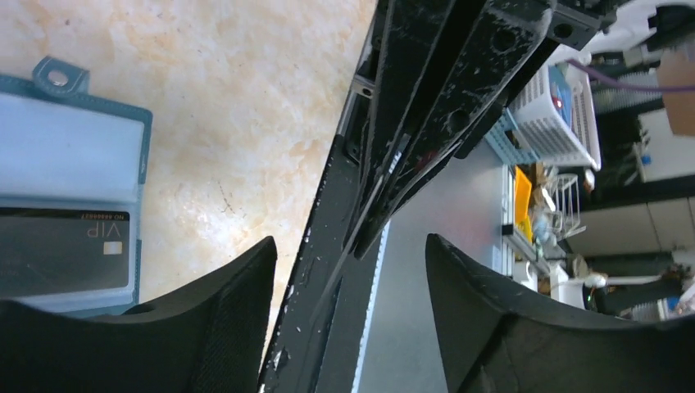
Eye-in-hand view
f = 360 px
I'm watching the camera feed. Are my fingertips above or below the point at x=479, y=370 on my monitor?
above
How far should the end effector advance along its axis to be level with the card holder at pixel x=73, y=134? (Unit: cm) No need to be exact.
10
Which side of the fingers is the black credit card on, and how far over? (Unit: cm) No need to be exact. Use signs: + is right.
-19
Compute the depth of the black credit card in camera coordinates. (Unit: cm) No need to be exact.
23
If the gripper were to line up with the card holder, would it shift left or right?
left
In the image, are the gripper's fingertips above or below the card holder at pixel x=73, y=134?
below
